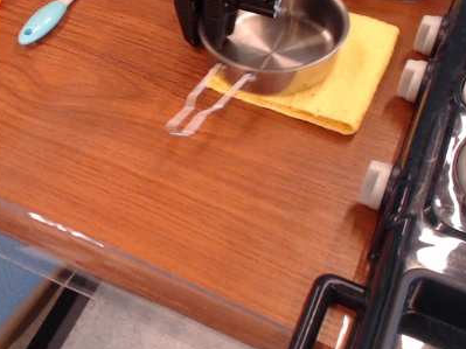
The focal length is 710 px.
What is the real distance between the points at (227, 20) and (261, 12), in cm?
2.3
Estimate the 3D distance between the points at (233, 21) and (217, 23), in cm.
2.7
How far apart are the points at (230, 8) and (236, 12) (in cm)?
2.3
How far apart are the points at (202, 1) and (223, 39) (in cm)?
3.3
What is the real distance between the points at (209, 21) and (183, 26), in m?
0.023
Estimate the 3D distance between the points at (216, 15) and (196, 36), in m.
0.040
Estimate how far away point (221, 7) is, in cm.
46.4
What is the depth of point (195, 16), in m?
0.495
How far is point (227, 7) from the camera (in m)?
0.464
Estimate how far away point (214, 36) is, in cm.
48.5
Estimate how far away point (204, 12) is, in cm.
50.7
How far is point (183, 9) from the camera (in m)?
0.483
